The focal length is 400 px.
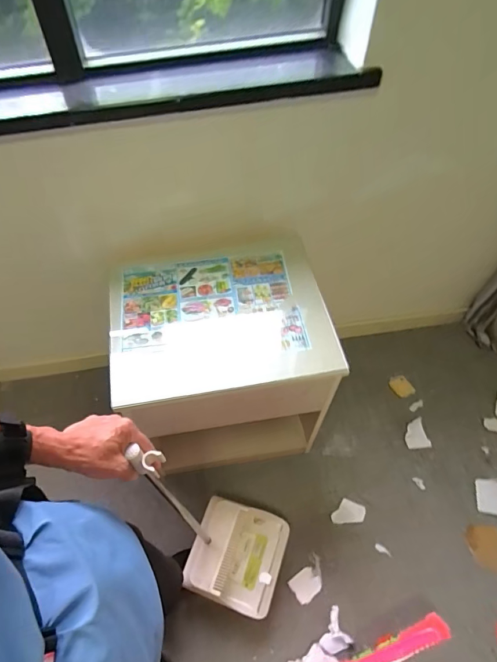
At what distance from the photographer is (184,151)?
0.961 meters

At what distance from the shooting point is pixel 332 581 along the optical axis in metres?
1.090

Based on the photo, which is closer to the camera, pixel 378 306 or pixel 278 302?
pixel 278 302

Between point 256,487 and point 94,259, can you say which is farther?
point 256,487

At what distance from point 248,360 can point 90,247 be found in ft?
1.880

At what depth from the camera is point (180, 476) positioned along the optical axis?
4.239 feet

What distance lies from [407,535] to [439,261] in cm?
85.8

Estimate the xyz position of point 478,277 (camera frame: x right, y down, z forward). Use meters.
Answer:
(0.751, -0.159, 1.428)

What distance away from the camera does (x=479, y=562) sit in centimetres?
114.0

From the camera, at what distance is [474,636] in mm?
1027

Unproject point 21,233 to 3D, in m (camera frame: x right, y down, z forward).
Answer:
(-0.596, -0.248, 1.033)

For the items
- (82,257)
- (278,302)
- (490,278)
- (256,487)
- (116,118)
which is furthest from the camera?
(490,278)

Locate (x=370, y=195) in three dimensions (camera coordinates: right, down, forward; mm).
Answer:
(314, -345, 1144)

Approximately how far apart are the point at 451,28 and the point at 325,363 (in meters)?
0.651

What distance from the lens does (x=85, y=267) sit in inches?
46.19

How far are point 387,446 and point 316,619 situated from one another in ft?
1.976

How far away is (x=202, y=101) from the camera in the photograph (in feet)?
2.812

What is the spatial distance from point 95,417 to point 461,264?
1.274m

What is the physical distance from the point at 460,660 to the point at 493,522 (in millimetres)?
402

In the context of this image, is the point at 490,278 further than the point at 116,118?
Yes

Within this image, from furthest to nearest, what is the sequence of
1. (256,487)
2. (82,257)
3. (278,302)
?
(256,487) → (82,257) → (278,302)

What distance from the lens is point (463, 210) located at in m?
1.229

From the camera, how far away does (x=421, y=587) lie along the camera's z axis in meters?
1.094
